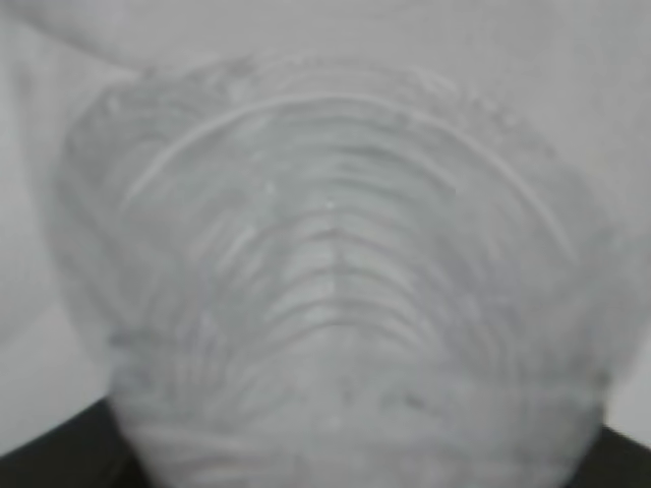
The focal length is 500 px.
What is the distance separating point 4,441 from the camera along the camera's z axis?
0.267 m

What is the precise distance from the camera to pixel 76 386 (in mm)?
297

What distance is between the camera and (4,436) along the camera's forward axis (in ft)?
0.883

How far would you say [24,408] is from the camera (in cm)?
28.3

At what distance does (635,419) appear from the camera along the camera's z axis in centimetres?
34.3

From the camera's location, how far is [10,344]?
1.019ft

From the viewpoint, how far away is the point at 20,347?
0.310m

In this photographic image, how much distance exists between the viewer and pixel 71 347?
316 mm

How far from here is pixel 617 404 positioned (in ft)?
1.149
